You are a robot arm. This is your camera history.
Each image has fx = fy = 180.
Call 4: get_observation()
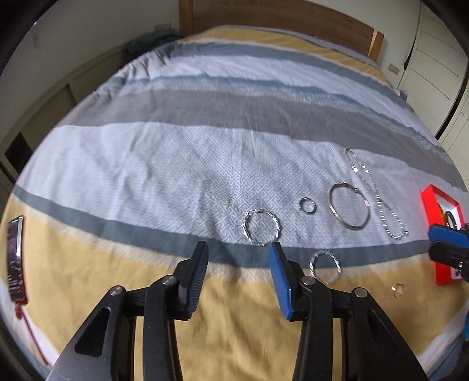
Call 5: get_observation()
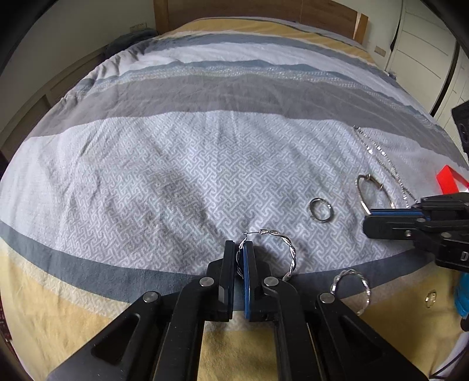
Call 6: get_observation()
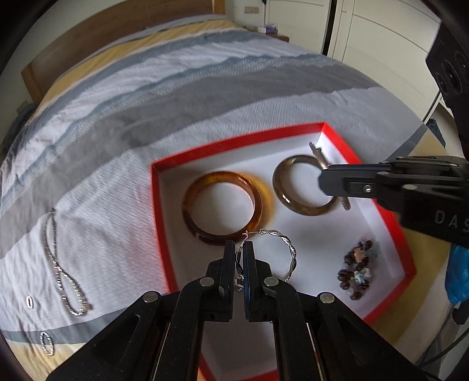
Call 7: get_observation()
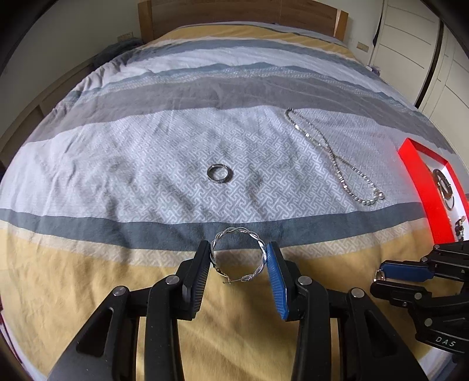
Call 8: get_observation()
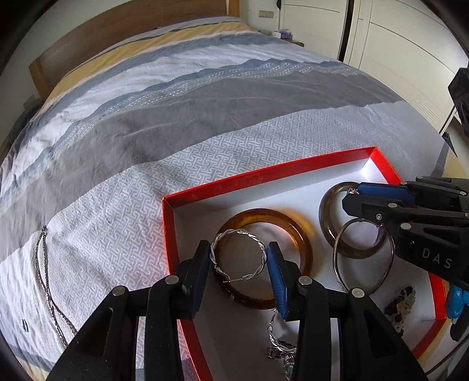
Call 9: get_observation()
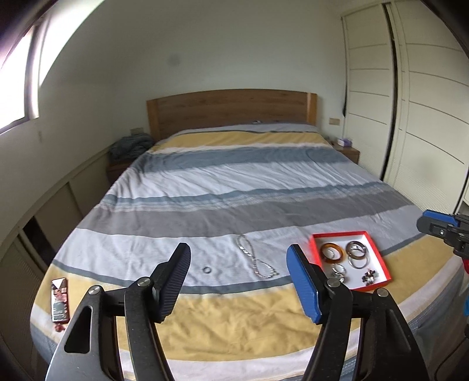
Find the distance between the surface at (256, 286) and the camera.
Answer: 401 mm.
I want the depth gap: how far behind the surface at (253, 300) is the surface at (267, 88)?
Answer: 1286 mm.
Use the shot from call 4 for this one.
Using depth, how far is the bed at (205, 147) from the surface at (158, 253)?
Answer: 156 mm.
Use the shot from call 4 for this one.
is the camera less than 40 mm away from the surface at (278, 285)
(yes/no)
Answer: No.
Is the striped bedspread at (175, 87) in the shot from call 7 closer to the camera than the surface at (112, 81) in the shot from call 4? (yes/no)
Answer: Yes.
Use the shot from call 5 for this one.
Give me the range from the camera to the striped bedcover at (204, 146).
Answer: 161 mm.
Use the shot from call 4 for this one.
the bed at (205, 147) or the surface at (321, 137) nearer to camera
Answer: The bed at (205, 147).
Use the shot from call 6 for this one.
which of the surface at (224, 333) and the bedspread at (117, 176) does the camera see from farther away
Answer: The bedspread at (117, 176).
